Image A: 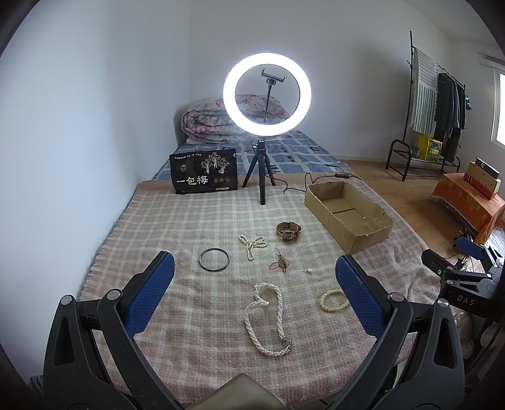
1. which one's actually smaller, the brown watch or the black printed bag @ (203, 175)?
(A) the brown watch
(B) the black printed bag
A
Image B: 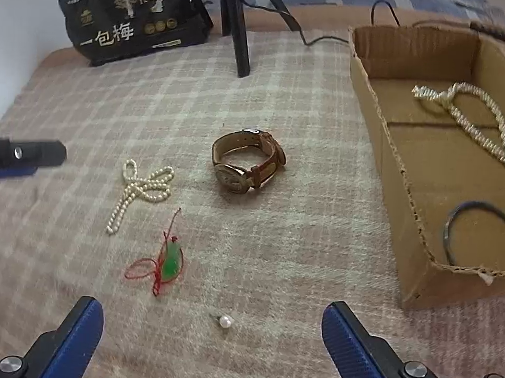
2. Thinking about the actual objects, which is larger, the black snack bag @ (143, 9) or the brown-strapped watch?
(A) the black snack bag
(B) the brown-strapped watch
A
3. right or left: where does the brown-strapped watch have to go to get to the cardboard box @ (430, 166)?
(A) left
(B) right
B
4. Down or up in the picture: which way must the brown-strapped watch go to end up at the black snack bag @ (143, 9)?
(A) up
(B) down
A
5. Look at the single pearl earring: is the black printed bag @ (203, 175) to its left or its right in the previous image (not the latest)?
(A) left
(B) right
A
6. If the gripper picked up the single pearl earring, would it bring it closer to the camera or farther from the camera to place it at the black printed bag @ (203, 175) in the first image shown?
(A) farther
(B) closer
A
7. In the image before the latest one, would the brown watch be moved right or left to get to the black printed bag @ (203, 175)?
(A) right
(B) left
B
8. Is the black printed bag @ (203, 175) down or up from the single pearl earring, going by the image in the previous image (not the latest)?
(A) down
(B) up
B
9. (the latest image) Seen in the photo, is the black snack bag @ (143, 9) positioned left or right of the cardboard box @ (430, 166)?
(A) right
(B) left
B
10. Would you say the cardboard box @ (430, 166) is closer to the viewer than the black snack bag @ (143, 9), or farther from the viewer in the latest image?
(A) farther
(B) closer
B
